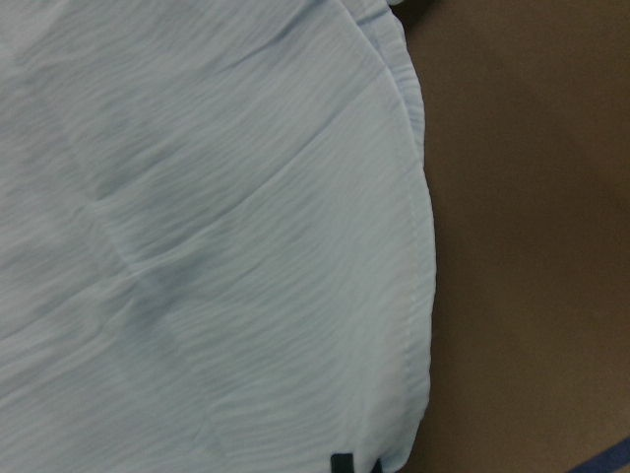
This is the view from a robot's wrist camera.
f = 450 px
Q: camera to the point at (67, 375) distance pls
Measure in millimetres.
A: 228
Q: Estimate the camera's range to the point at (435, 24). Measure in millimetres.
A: 220
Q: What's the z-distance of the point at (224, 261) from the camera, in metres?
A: 0.222
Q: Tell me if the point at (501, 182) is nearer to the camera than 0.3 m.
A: Yes
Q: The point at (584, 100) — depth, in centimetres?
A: 21.1
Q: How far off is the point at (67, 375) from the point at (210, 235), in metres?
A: 0.102
